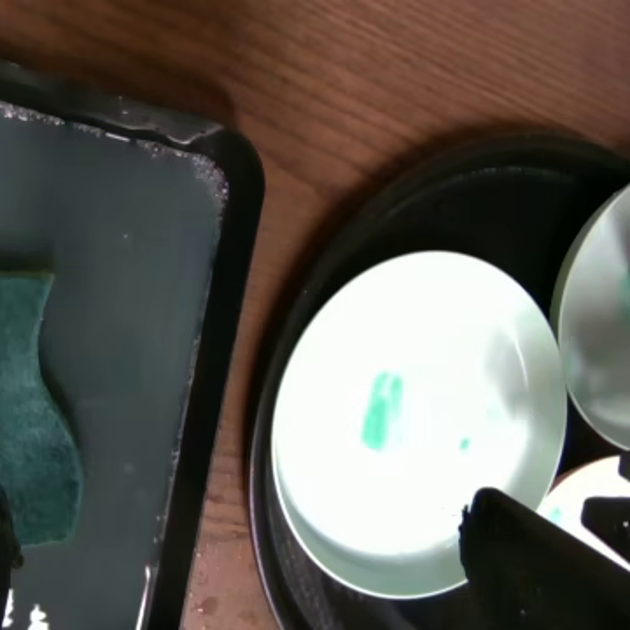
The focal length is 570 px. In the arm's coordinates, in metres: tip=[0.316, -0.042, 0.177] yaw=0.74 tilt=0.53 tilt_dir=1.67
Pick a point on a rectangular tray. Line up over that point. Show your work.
Rectangular tray: pixel (140, 300)
Where the gripper would land: (108, 374)
Error right in the image ~ 0.015 m
Error up in the image ~ 0.035 m
Image right, in the arm's axes = (cos(yaw), sin(yaw)) = (cos(0.74), sin(0.74)) = (0.738, 0.674)
Image up, in the arm's axes = (-sin(yaw), cos(yaw)) = (-0.674, 0.738)
Move = error right * image right + error up * image up = 0.015 * (0.738, 0.674) + 0.035 * (-0.674, 0.738) = (-0.013, 0.036) m
Goal = tip + move = (0.316, -0.042) + (-0.013, 0.036) = (0.303, -0.006) m
Distance to move = sqrt((-0.013)**2 + 0.036**2) = 0.038 m
Lined up already (within 0.02 m)? 0.038 >= 0.02, so no
